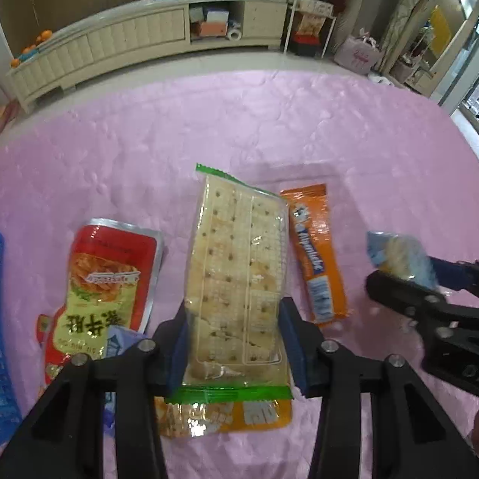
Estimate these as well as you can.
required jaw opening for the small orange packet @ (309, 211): 1.0 inches
